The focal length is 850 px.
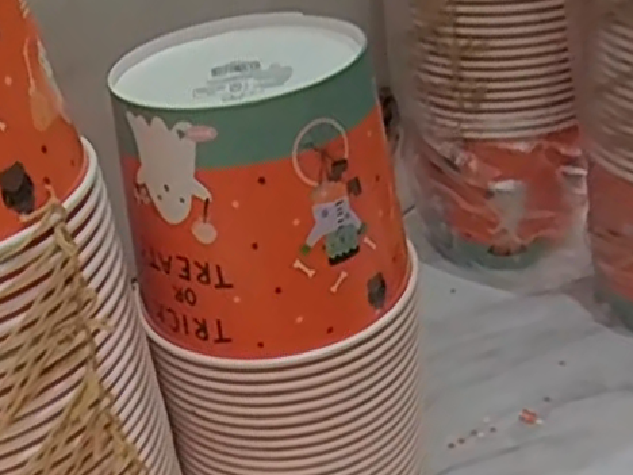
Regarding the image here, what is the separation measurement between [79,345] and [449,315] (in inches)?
14.67

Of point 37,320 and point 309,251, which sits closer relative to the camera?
point 37,320

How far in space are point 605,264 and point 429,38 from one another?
209 mm

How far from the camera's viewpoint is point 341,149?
398 millimetres

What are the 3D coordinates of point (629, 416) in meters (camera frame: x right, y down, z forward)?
(0.205, 0.117, 0.561)

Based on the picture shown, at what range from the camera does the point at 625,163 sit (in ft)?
1.858

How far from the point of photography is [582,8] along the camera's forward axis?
56.0cm

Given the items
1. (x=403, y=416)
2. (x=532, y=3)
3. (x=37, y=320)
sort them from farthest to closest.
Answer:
(x=532, y=3)
(x=403, y=416)
(x=37, y=320)

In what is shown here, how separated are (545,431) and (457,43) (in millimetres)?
280

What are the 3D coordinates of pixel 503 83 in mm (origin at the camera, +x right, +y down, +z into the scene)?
(135, -111, 625)

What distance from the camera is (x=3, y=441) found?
34.8 centimetres

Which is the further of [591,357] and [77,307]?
[591,357]

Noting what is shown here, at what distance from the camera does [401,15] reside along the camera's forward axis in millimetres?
651

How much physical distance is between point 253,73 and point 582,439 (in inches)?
12.48

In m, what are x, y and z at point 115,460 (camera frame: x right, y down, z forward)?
(-0.091, 0.101, 0.376)

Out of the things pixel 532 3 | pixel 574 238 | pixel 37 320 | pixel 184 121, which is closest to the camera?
pixel 37 320

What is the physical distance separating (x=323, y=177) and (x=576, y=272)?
37.5cm

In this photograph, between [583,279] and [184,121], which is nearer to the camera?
[184,121]

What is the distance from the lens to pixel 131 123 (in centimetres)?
39.3

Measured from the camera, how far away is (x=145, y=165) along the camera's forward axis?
0.401m

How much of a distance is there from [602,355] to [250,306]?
12.42 inches

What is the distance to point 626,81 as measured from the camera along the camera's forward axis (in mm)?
548

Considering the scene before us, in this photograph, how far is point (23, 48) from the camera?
0.329 meters
